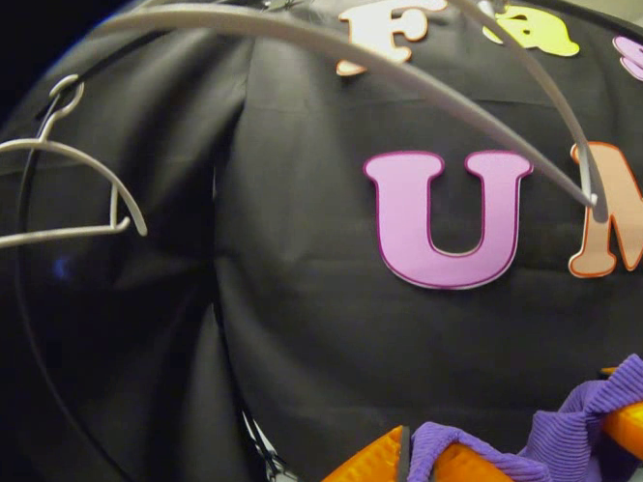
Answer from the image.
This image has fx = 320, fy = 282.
depth of the surface at x=482, y=461
Measure in inches.
Answer: The surface at x=482, y=461 sits about 3 inches away.
what's the real distance the surface at x=226, y=282 to the surface at x=541, y=247
Measure in inches.
Answer: Looks like 25 inches.
I'd like the distance from the camera to the surface at x=541, y=247. Measure in inches.
Answer: Approximately 17 inches.
What depth does the camera see the surface at x=226, y=282 at? Measure in inches.
Answer: Roughly 26 inches from the viewpoint.
I want to know how far the surface at x=394, y=350 is from the camera. Measure in inches.
Answer: The depth is 20 inches.
What's the distance from my viewpoint to the surface at x=272, y=99? Measure in inches.
Answer: Somewhere near 26 inches.
At what distance from the camera does the surface at x=336, y=256 appear? Measure in inches.
Answer: Approximately 23 inches.
